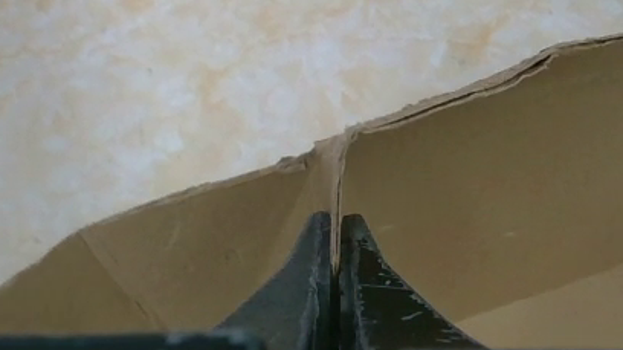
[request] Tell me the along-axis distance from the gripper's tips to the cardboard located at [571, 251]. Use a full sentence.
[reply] The cardboard located at [571, 251] lies ahead of the gripper tips, along the gripper axis, by 0.076 meters.
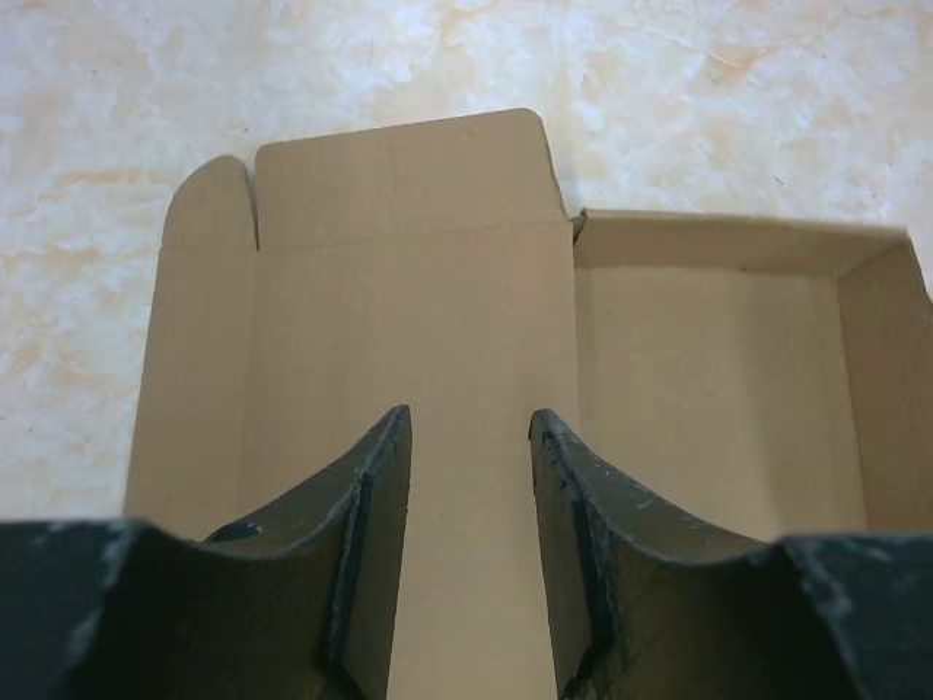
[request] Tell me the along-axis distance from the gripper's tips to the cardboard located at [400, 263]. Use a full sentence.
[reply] The cardboard located at [400, 263] lies ahead of the gripper tips, along the gripper axis, by 0.142 meters.
